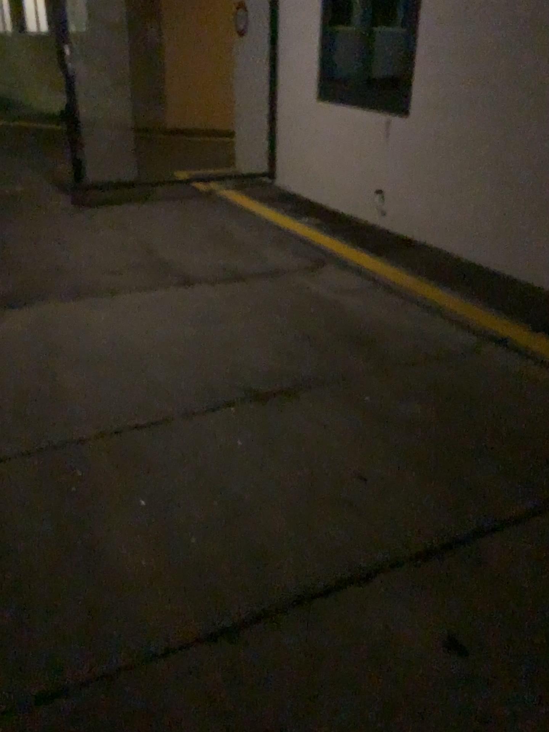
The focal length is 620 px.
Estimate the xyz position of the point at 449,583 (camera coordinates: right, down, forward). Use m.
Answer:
(0.52, 0.67, 1.83)

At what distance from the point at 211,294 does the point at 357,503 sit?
2.44 meters

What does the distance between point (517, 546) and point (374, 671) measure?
27.4 inches

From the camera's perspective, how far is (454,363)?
3246mm

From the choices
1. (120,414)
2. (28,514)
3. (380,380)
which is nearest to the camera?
(28,514)

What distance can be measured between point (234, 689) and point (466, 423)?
5.23 ft

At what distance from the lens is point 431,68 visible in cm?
464

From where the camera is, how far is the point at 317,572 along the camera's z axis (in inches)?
73.6

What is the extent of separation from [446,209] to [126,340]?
271 centimetres

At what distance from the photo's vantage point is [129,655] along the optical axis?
1.60 meters

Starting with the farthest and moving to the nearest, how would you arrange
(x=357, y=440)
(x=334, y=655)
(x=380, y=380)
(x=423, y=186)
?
(x=423, y=186) → (x=380, y=380) → (x=357, y=440) → (x=334, y=655)

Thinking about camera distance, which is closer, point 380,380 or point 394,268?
point 380,380

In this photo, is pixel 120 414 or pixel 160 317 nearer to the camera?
pixel 120 414

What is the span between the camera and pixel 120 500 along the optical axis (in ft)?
7.17

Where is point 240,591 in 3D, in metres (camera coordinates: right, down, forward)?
(-0.10, 0.68, 1.80)

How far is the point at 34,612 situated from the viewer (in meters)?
1.73

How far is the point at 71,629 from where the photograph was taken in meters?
1.67

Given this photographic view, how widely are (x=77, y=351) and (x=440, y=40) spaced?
11.3ft

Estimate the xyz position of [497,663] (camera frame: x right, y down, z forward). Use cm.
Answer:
(58, 78, 159)

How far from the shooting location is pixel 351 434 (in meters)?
2.59

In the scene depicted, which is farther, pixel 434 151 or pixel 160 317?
pixel 434 151

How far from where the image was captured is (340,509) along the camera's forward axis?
7.02 ft

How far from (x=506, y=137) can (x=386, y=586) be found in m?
3.38
